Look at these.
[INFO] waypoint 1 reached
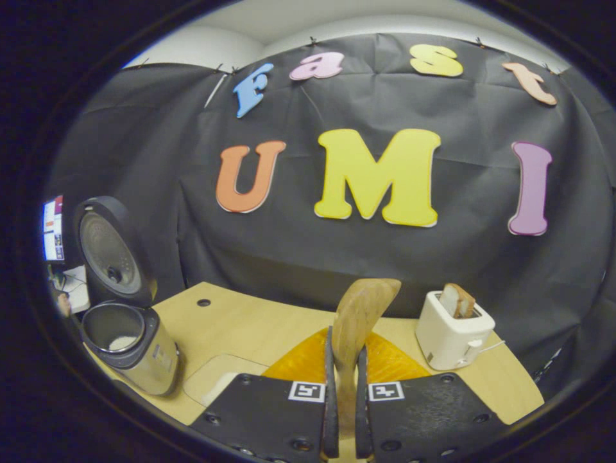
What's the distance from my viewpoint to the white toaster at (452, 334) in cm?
About 28.5 cm
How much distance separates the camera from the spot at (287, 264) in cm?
About 67.2 cm
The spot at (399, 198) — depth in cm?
About 51.1 cm
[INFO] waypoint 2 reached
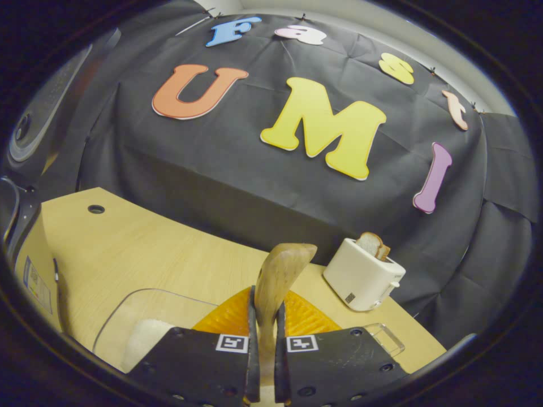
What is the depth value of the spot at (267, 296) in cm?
About 8.6 cm
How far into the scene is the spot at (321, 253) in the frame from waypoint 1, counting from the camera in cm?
About 62.2 cm
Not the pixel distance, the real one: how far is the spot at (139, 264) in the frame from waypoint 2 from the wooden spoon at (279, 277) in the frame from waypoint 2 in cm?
About 33.8 cm
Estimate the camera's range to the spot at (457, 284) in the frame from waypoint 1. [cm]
About 45.7 cm
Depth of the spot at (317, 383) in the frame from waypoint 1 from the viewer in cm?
About 5.9 cm
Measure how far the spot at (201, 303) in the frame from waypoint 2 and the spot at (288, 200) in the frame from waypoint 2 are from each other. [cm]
About 38.3 cm
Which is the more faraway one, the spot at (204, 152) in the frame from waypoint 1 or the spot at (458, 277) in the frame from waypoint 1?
The spot at (204, 152) in the frame from waypoint 1
